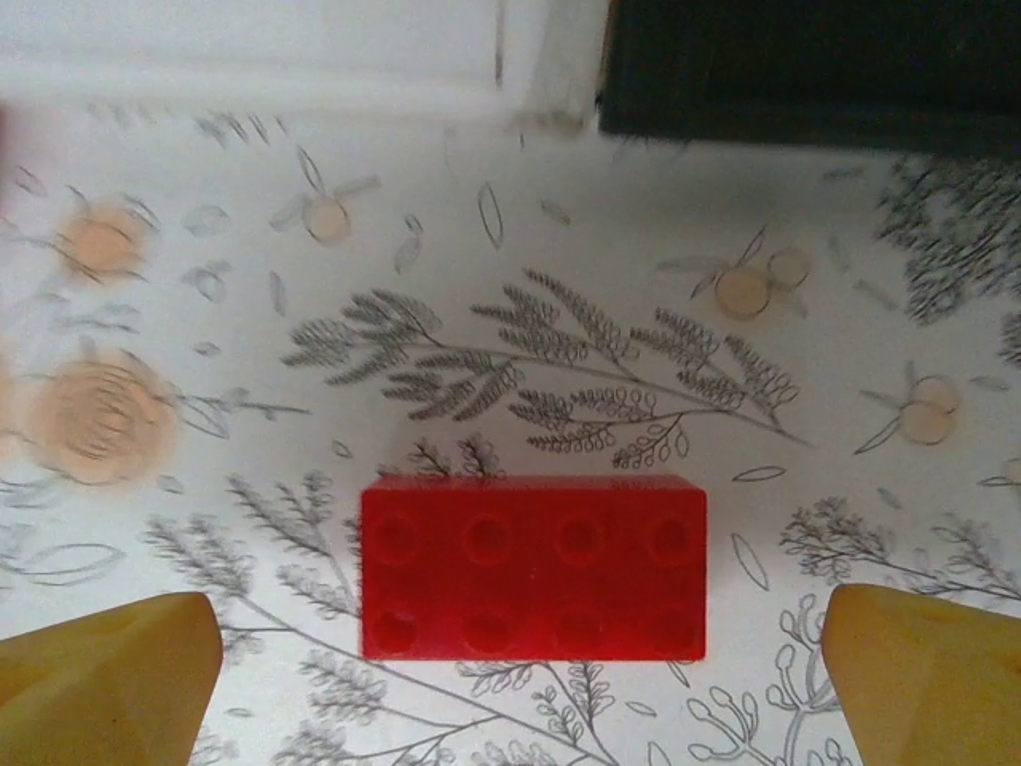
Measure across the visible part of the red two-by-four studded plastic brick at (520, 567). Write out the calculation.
Actual size ≈ 6.2 cm
Opposite edges: (360, 567), (707, 569)
Apparent size = √((707 - 360)² + (569 - 567)²) = 347 px
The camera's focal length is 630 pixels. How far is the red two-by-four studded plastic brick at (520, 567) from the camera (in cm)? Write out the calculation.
Depth = focal length · actual size / apparent size = 630 · 6.2 / 347 = 11.3 cm
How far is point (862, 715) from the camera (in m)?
0.085
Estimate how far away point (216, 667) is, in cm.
9.3
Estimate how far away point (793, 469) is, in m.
0.132
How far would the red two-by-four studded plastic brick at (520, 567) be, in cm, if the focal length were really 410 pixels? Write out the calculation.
Depth = focal length · actual size / apparent size = 410 · 6.2 / 347 = 7.3 cm
